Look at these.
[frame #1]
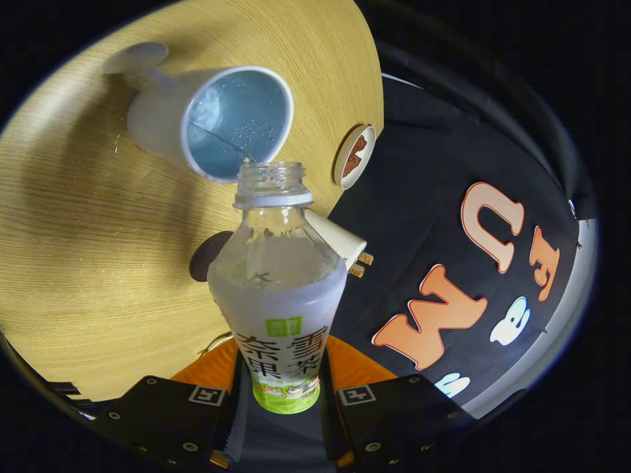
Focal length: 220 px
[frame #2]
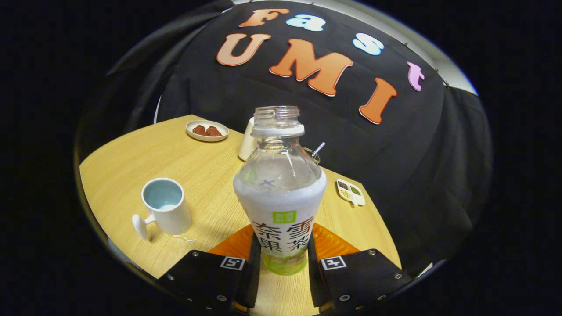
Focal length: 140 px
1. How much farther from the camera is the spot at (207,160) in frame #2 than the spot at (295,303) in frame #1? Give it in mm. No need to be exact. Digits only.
361
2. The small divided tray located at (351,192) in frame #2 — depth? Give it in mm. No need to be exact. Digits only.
593
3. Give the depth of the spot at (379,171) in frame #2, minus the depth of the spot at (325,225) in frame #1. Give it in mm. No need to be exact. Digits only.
268
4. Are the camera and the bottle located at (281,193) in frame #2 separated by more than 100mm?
No
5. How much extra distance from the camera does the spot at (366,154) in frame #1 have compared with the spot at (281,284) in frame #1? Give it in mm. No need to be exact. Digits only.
483
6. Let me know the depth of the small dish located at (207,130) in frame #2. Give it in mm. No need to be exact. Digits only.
573
